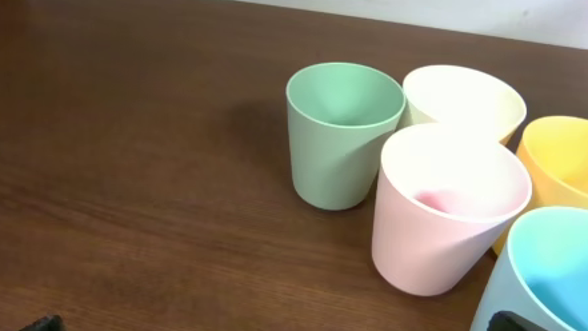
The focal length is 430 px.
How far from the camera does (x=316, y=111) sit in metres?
0.313

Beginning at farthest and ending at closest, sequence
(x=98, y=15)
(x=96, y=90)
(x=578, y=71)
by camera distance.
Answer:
(x=98, y=15)
(x=578, y=71)
(x=96, y=90)

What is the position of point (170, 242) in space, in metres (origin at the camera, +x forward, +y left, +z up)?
(0.286, 0.083, -0.051)

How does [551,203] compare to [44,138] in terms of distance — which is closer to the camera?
[551,203]

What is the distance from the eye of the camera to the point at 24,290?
0.825 feet

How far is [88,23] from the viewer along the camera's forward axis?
526 mm

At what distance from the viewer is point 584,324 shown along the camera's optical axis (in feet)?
0.740

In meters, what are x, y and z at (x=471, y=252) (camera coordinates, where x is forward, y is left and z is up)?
(0.231, -0.094, -0.047)

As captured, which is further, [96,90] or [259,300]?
[96,90]

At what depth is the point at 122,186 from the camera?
0.322m

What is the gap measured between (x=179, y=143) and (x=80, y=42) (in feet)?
0.745

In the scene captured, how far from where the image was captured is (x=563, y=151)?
0.276 meters

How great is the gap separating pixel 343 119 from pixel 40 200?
8.99 inches

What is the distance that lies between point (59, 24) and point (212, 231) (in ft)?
1.269

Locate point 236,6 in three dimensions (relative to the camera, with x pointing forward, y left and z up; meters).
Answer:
(0.590, 0.078, 0.214)

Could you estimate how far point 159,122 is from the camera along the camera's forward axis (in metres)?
0.386

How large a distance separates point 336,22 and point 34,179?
0.404 metres

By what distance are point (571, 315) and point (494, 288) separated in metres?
0.068

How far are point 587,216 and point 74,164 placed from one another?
0.340 m

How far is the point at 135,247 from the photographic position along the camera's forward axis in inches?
11.07

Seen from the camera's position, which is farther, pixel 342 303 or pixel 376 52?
pixel 376 52

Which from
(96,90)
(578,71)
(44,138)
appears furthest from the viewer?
(578,71)

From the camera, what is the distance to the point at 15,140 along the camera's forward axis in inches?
13.95
